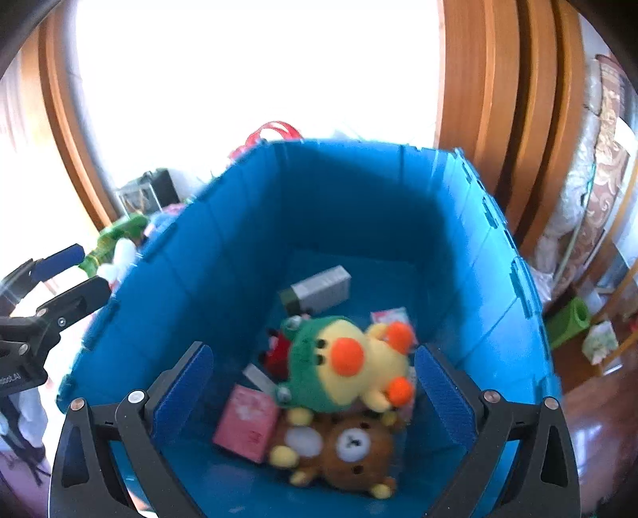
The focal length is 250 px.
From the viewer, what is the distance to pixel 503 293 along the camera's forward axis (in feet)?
0.617

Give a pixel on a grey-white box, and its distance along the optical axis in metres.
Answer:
[319,289], 0.473 metres

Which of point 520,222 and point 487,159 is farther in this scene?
point 520,222

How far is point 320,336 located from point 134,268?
0.230 meters

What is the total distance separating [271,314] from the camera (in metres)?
0.520

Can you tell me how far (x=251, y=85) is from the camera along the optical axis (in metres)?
0.594

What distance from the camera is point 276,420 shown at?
328 mm

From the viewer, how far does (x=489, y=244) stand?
232mm

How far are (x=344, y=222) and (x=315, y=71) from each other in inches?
18.82

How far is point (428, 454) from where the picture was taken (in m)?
0.238

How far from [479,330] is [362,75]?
70.8 cm

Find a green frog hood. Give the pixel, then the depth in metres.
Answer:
(307, 364), 0.279 metres

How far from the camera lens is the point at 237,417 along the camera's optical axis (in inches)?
12.77

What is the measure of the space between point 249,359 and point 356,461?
281 mm

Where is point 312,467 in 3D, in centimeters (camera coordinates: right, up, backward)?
(-0.4, -26.1, -24.7)

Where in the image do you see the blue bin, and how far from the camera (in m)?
[199, 279], 0.316 m

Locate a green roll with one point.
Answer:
[566, 323]

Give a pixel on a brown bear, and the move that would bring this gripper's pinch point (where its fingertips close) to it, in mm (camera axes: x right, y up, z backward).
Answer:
(351,450), offset (44, -187, -113)

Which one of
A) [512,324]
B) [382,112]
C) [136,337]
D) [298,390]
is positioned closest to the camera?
[512,324]

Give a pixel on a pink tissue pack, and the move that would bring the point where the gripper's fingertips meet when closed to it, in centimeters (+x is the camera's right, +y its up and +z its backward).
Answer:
(247, 422), offset (-10.6, -20.1, -19.0)

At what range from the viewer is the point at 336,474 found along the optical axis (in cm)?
23.9

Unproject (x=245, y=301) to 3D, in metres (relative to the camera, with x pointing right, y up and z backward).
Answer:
(-0.127, -0.056, -0.430)

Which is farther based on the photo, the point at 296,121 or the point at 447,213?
the point at 296,121
